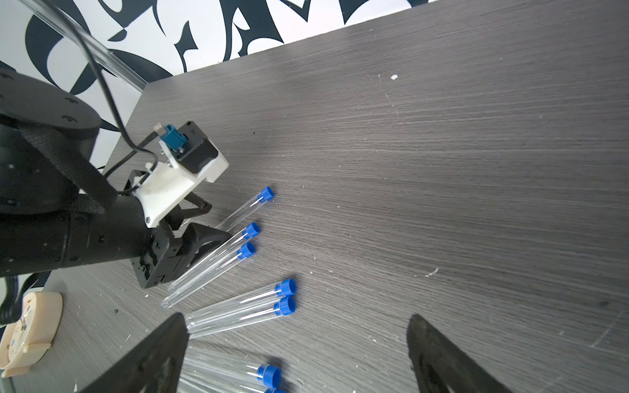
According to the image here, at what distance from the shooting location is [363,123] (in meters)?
0.273

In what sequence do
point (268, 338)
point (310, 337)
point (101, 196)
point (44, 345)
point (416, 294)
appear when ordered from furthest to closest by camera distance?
point (44, 345)
point (268, 338)
point (310, 337)
point (416, 294)
point (101, 196)

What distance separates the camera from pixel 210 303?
28.6cm

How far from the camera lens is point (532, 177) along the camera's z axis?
0.178 meters

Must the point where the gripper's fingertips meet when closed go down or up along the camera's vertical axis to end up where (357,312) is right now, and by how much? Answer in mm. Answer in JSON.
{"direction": "down", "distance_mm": 47}

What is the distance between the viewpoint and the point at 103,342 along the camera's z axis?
1.140ft

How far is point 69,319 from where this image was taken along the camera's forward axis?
41.5 cm

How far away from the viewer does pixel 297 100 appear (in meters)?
0.348

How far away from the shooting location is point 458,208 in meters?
0.194

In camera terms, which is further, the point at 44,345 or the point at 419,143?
the point at 44,345

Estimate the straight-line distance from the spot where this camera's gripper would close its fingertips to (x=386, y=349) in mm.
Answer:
128

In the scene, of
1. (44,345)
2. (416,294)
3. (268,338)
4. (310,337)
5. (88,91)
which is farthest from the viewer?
(88,91)

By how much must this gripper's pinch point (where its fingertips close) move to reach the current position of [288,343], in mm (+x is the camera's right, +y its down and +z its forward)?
(-16, 85, 126)

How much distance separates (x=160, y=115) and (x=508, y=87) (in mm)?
687

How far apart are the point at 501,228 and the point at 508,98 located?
0.122 meters

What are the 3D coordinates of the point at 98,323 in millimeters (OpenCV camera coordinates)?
(-345, 197, 370)

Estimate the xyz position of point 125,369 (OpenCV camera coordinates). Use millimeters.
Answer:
(-58, 52, 71)

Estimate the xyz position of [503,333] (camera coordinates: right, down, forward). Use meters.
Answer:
(0.140, 0.088, 0.154)

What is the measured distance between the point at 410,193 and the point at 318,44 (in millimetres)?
303

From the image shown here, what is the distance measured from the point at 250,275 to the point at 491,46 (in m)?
0.361

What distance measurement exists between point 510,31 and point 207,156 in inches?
13.09

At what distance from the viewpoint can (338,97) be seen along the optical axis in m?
0.309

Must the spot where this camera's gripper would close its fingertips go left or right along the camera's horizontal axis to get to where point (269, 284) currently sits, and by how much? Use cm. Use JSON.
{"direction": "left", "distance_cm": 4.0}

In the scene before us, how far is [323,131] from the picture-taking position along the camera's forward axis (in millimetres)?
299

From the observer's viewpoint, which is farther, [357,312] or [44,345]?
[44,345]

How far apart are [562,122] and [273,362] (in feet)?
1.071

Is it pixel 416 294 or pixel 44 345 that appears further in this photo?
pixel 44 345
